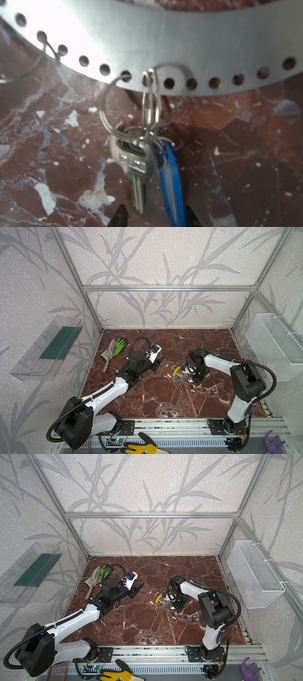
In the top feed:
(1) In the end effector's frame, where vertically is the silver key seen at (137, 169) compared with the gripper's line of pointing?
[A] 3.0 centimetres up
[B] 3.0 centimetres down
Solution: [A]
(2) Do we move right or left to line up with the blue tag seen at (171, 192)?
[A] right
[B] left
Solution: [A]
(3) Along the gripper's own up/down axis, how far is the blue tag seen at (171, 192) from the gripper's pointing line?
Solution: 1.8 centimetres up
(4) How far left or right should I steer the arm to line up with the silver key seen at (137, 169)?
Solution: 0.6 centimetres left
